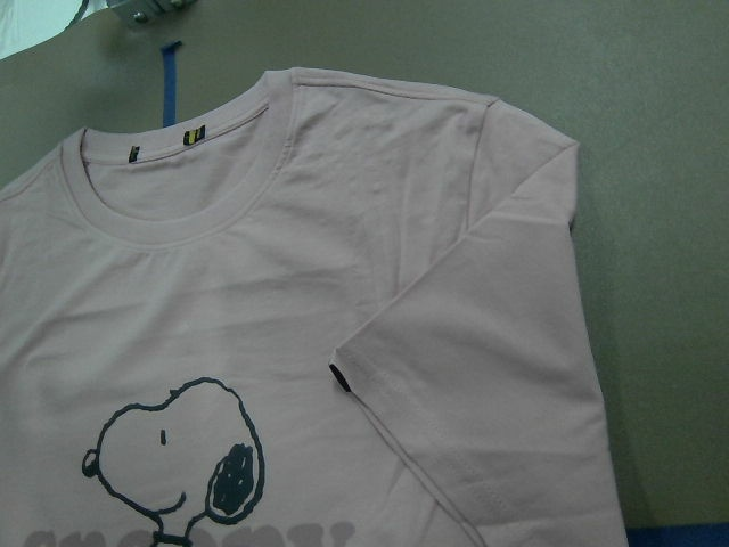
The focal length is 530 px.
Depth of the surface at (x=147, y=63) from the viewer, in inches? 15.5 inches
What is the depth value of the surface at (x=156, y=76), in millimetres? 386 millimetres
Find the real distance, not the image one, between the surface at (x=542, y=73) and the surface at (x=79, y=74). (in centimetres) 35.0 centimetres
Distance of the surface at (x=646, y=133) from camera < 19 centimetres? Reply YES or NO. NO
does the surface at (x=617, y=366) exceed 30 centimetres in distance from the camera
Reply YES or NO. NO
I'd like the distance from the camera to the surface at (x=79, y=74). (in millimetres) 415 millimetres
